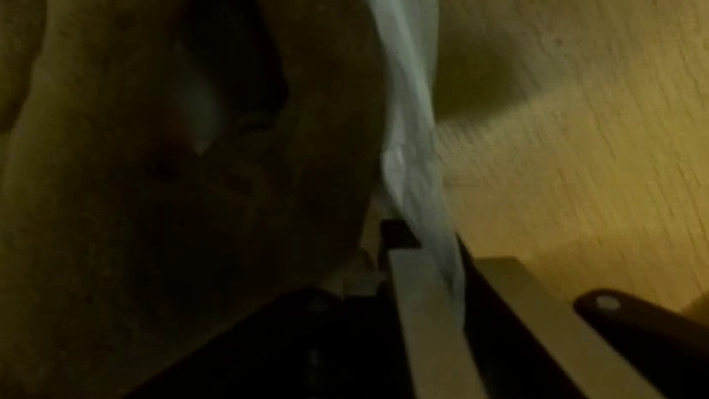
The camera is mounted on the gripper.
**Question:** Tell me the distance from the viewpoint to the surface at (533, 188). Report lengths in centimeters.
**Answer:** 21.9 cm.

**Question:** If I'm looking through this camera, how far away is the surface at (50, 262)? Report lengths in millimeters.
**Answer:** 112 mm.

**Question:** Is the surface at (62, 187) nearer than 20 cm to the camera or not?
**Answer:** Yep.

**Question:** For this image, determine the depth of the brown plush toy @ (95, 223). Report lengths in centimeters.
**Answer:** 11.5 cm.

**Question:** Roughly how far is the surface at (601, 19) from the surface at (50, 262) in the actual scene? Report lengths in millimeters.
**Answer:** 167 mm.

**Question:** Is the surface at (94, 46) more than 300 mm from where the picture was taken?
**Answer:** Nope.

